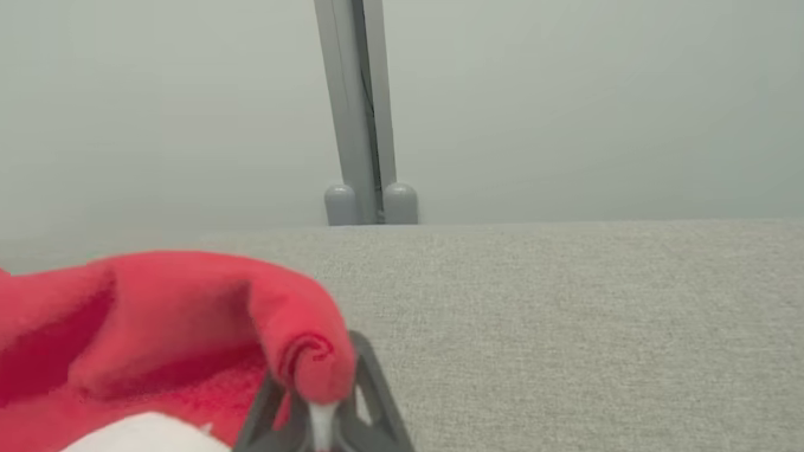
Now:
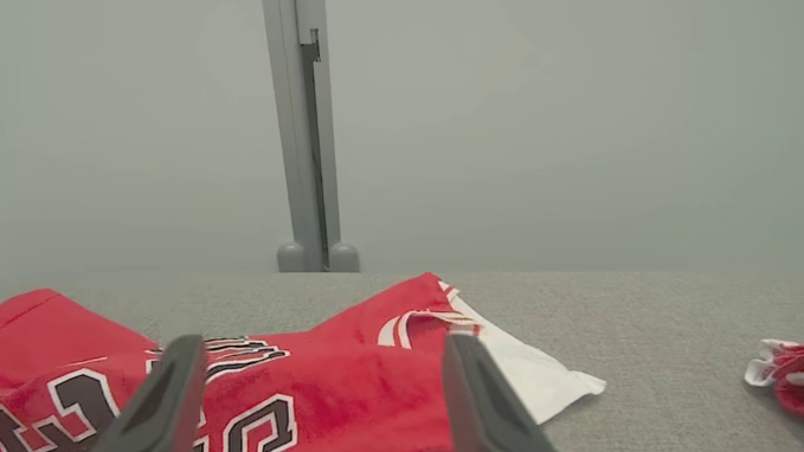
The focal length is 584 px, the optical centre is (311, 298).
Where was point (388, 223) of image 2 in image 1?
[451, 157]
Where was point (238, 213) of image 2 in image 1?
[280, 152]
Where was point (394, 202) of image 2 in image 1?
[458, 133]
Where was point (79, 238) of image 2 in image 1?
[114, 185]
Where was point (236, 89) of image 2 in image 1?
[270, 5]
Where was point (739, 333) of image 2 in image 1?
out of view
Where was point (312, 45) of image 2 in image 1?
out of view
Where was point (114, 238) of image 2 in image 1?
[149, 184]
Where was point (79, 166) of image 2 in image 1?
[106, 105]
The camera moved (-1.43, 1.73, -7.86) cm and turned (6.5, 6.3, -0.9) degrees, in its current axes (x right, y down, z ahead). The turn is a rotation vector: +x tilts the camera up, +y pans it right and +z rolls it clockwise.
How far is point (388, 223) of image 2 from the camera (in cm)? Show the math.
Same point in image 1: (451, 157)
Lens distortion: small
With the camera's turn undone = (451, 157) rotated by (-6.5, -6.3, 0.9) degrees = (384, 229)
Parallax in y = 229 − 223 = 6 px, too small to triangulate
Estimated depth ≈ 75.5 cm
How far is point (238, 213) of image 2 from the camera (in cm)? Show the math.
Same point in image 1: (280, 152)
Lens distortion: small
With the camera's turn undone = (280, 152) rotated by (-6.5, -6.3, 0.9) degrees = (218, 219)
Parallax in x = 218 − 238 = -20 px
Pixels from centre = 218 − 311 = -93 px
Depth = (focal length × move right − pixels from centre × move ahead) ÷ parallax = (584 × (-1.43) − (-93) × (-7.86)) ÷ (-20) = (-835.12 − 730.98) ÷ (-20) = -1566.1 ÷ (-20) = 78.3 cm
